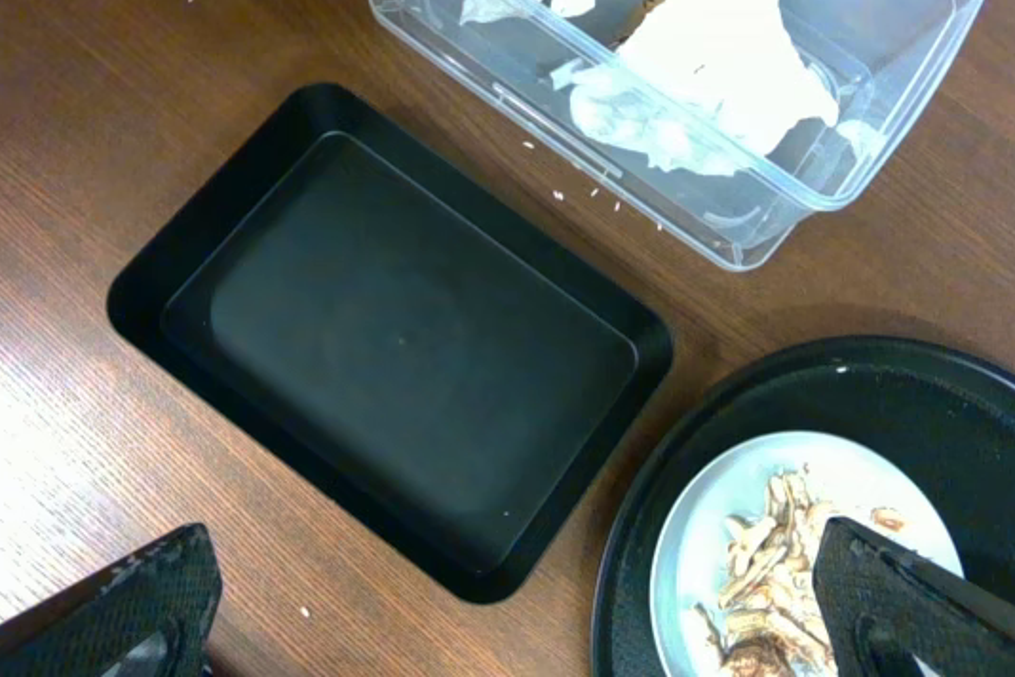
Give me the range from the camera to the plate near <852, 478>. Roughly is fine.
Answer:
37 centimeters
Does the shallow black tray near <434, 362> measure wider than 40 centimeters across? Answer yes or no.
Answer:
No
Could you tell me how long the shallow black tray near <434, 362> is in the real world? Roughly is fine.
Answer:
28 centimeters
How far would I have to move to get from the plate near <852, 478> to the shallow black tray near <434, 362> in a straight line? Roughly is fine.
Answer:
26 centimeters
